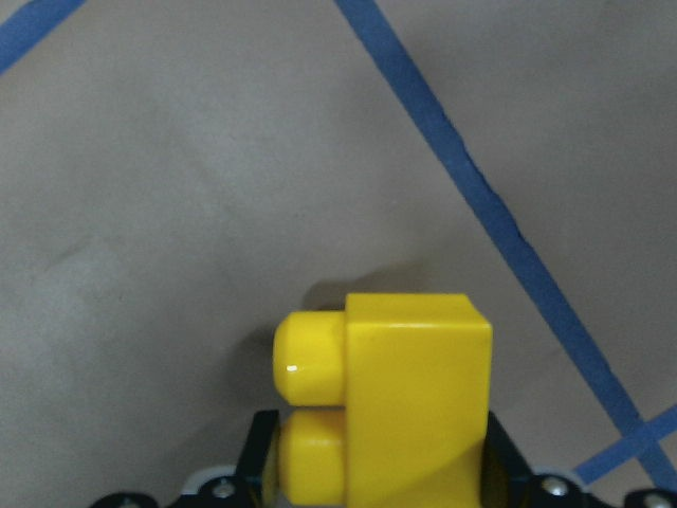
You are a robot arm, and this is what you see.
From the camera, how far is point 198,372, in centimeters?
Roughly 17.7 cm from the viewpoint.
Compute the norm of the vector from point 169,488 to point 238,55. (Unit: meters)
I get 0.158 m.
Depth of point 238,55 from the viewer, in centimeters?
The camera is 15.4 cm from point 238,55.
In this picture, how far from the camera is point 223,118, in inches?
About 6.2 in from the camera.
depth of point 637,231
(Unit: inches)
Close to 6.7 in.
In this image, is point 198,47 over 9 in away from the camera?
No.
